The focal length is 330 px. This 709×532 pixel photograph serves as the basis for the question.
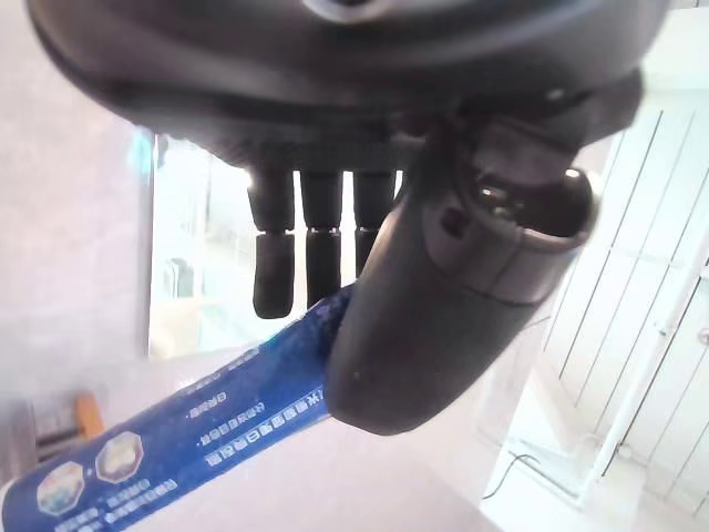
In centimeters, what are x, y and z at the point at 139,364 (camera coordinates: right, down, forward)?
(-23.3, 9.2, 36.1)

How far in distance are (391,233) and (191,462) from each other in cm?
9.4

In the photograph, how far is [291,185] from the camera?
0.116 metres

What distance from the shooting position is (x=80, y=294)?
308mm

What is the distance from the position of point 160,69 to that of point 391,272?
0.049 m

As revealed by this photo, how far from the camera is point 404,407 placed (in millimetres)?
78

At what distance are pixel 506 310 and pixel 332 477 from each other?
0.723 meters

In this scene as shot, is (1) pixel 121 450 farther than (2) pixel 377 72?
Yes

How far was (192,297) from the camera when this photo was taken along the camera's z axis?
0.375 metres

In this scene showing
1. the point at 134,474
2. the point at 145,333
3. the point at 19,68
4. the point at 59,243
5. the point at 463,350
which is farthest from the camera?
the point at 145,333

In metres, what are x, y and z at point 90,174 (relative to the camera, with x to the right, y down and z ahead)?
(-0.228, -0.089, 0.287)

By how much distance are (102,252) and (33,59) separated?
0.505ft

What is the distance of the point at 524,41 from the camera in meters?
0.041

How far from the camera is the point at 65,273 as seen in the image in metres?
0.296

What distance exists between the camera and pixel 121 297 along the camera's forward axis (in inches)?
13.01

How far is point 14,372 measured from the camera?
292 millimetres

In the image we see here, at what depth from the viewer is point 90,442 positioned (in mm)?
113

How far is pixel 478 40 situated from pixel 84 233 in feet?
1.184

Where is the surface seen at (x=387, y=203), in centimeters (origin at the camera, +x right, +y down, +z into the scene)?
(1.1, -2.6, 11.7)

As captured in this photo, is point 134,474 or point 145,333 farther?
point 145,333

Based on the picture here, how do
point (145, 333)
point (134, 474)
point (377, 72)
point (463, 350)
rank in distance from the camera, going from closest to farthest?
point (377, 72), point (463, 350), point (134, 474), point (145, 333)

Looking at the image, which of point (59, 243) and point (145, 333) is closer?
point (59, 243)
